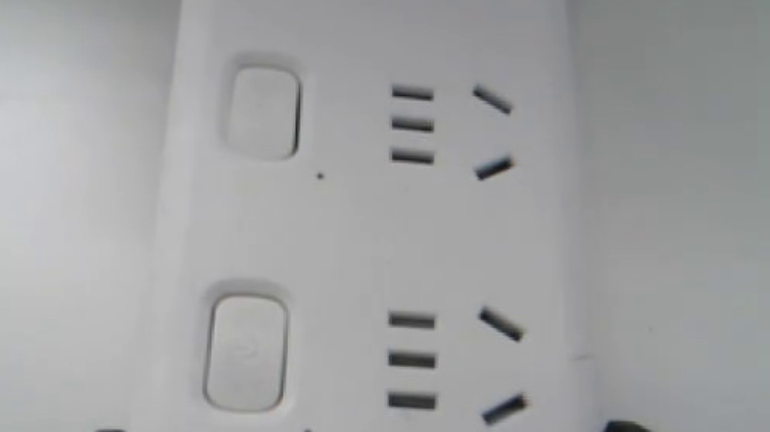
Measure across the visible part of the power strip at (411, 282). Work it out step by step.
Actual span ≈ 6.8 cm
Endpoints: (154, 282), (577, 282)
Apparent span = 577 - 154 = 423 px
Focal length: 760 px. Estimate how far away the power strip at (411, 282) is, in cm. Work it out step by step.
Distance from the camera = focal length * actual span / apparent span = 760 * 6.8 / 423 = 12.2 cm
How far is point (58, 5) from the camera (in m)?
0.161
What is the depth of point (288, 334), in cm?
11.5
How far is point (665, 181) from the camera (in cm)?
16.9
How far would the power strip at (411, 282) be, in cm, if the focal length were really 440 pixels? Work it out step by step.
Distance from the camera = focal length * actual span / apparent span = 440 * 6.8 / 423 = 7.1 cm
